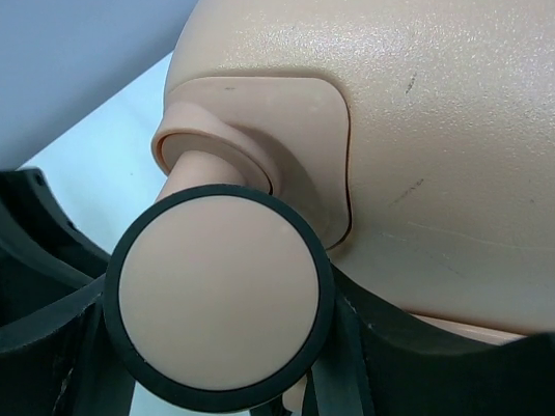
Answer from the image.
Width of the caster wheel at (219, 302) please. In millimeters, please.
about 52 mm
